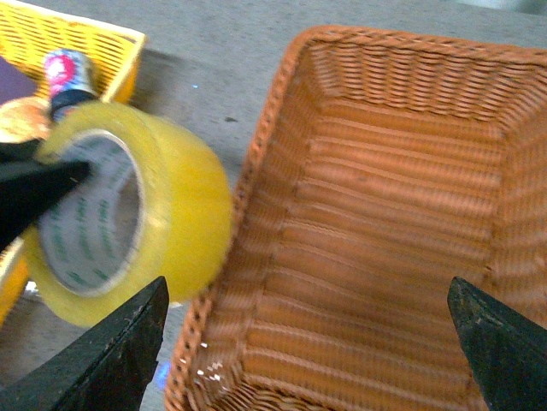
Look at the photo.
- Which sideways direction is away from the tape for the gripper, left or right? Return JSON.
- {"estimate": "right"}
- With respect to the camera, is the basket located at (391, 179) moved farther or closer when it's brought to the tape? Return JSON.
- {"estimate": "closer"}
- Which way along the left-right axis of the frame is the basket located at (391, 179) from the hand? Return JSON.
- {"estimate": "right"}
